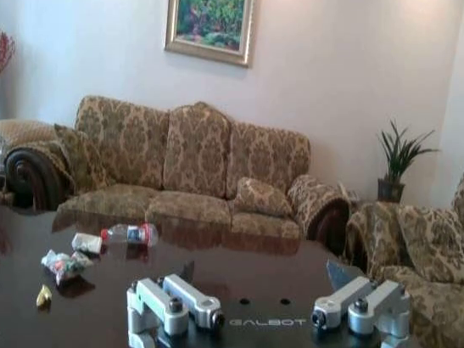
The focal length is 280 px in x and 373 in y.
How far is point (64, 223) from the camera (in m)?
1.305
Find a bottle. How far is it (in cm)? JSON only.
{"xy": [120, 233], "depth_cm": 118.7}
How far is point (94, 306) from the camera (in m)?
0.811
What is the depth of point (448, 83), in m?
3.090
